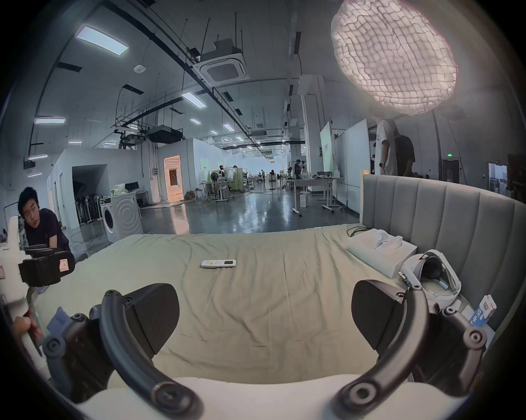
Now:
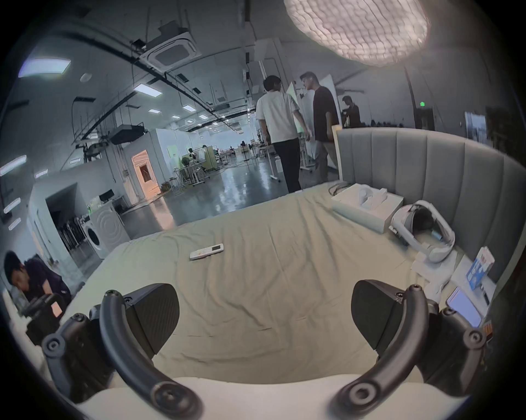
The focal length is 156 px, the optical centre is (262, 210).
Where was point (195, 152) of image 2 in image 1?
[225, 170]
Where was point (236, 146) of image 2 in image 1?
[265, 173]
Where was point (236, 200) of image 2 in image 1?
[254, 225]
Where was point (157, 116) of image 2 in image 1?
[197, 127]
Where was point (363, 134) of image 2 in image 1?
[387, 181]
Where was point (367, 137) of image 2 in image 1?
[391, 184]
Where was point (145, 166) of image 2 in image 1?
[174, 170]
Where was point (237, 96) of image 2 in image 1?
[275, 125]
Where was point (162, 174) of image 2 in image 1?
[189, 183]
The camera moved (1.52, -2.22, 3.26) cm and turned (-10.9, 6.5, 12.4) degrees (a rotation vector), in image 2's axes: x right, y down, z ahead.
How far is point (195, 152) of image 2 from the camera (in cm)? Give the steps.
In image 1: (225, 170)
Lens distortion: too large to triangulate
Depth by eye: about 612.6 cm
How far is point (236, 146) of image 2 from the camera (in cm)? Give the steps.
In image 1: (265, 173)
Lens distortion: small
Without the rotation = (265, 173) rotated by (10.9, -6.5, -12.4) degrees = (235, 142)
Disparity in y = 142 - 146 = -4 px, too small to triangulate
Depth by eye: about 654.6 cm
